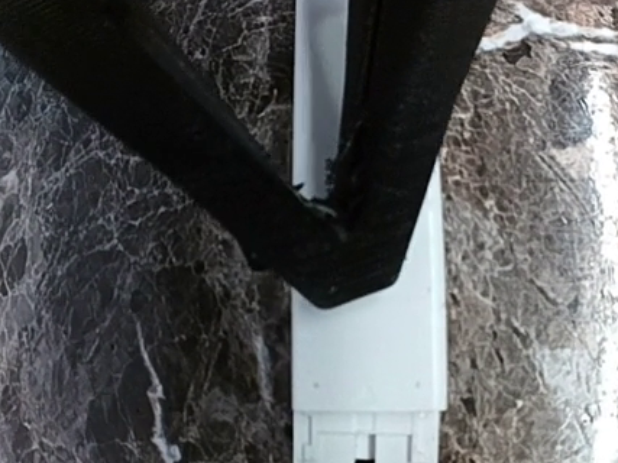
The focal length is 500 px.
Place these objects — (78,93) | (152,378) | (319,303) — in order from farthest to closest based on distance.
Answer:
(152,378), (319,303), (78,93)

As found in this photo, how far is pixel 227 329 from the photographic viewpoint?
0.403 ft

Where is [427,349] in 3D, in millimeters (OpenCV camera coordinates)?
(21, 21, 85)

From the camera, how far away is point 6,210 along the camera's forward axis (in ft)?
0.48

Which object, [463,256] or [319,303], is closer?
[319,303]

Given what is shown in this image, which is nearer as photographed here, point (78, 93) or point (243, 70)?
point (78, 93)

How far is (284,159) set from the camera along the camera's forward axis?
12.6cm

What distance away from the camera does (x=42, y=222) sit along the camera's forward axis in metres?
0.14

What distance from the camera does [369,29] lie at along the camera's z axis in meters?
0.07

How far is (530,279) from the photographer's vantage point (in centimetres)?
10.9

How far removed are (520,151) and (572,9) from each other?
0.158 feet

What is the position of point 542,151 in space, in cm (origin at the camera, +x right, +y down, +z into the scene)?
(5.7, -2.0, 11.3)

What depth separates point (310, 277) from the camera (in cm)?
7.8

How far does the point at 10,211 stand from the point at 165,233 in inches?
2.50

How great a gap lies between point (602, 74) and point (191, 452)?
0.487 ft

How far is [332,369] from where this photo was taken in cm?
8.9

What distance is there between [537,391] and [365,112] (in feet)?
0.26

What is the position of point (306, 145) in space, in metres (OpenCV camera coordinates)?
(-0.001, -0.019, 0.108)

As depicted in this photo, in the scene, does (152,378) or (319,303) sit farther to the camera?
(152,378)

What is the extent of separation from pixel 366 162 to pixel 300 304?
35 mm

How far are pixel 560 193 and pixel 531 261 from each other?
19mm

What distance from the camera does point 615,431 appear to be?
0.320 ft

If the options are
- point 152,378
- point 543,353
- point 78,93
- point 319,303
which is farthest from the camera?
point 152,378
